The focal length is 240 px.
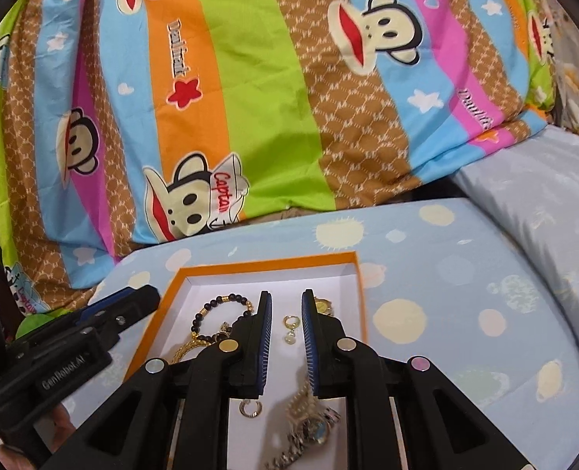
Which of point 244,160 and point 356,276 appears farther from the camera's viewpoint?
point 244,160

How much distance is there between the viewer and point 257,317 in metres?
0.096

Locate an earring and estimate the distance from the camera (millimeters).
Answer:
(290, 331), 208 millimeters

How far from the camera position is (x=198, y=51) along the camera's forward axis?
1.149ft

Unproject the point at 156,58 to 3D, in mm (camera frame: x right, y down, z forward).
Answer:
(-268, -363, 337)

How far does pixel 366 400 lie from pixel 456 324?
16.8cm

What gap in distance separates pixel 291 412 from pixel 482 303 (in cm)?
19.2

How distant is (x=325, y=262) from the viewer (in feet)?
0.787

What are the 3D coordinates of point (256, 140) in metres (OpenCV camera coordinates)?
(-0.053, -0.155, 0.373)

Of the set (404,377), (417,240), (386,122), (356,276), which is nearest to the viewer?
(404,377)

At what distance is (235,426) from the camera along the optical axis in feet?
0.466

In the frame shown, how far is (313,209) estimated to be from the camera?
0.373 metres

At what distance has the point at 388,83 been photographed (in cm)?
34.5

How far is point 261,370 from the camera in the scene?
0.072 m

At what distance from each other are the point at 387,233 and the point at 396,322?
12.6 cm

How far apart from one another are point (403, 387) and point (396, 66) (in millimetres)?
483

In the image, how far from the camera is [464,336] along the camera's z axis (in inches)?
5.94

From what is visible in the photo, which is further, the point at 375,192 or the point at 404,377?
the point at 375,192
